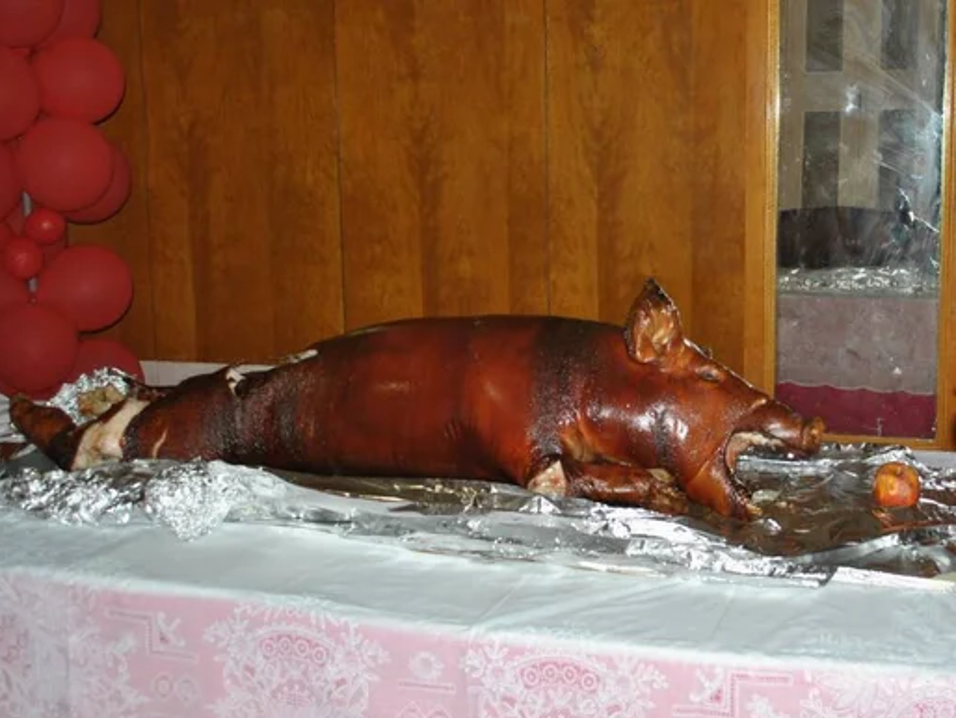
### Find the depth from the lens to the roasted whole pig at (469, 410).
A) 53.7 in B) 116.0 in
B

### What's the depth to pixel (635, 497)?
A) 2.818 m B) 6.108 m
A

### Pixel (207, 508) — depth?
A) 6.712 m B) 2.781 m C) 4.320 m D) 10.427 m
B

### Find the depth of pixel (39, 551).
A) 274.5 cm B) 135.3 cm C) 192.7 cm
A

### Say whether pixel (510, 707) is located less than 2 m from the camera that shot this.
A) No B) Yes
A

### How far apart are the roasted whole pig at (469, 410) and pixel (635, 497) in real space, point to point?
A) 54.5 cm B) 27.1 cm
B

